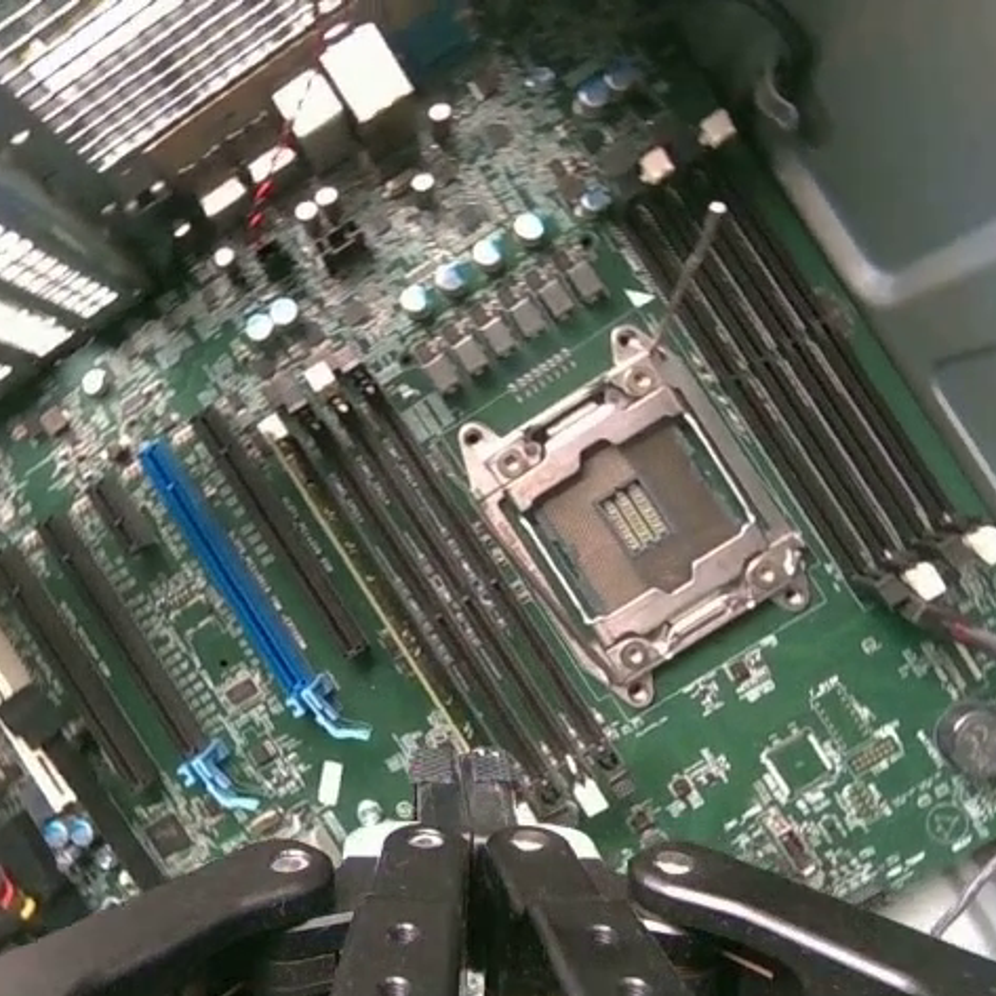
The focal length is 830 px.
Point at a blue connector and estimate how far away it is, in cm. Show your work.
Position in the image: (308, 689)
Edges: (141, 452), (342, 737)
Size in pixels = √((342 − 141)² + (737 − 452)²) = 349 px
Physical size ≈ 10.9 cm
Depth = focal length × physical size / size in pixels = 830 × 10.9 / 349 = 25.9 cm
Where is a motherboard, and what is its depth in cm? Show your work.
Position in the image: (411, 485)
Edges: (66, 870), (880, 349)
Size in pixels = √((880 − 66)² + (870 − 349)²) = 966 px
Physical size ≈ 30.9 cm
Depth = focal length × physical size / size in pixels = 830 × 30.9 / 966 = 26.5 cm
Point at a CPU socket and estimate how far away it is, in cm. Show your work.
Position in the image: (641, 525)
Edges: (560, 400), (710, 632)
Size in pixels = √((710 − 560)² + (632 − 400)²) = 276 px
Physical size ≈ 8.5 cm
Depth = focal length × physical size / size in pixels = 830 × 8.5 / 276 = 25.6 cm
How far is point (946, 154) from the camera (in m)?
0.194
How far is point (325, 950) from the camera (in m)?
0.096
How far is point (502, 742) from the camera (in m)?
0.264
